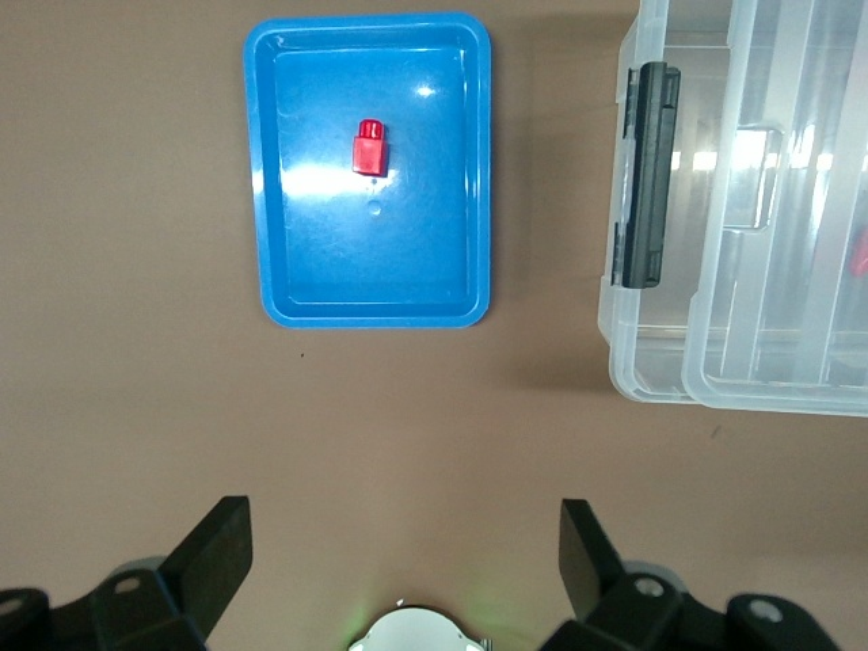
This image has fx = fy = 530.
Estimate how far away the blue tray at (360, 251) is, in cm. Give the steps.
Physical size ≈ 26.1 cm
Opposite edges: (252, 172), (488, 169)
Size in pixels = √((488 - 252)² + (172 - 169)²) = 236 px
Depth = focal length · physical size / size in pixels = 530 · 26.1 / 236 = 58.6 cm
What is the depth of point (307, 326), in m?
0.616
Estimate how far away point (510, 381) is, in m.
0.647
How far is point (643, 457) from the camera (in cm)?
66.0
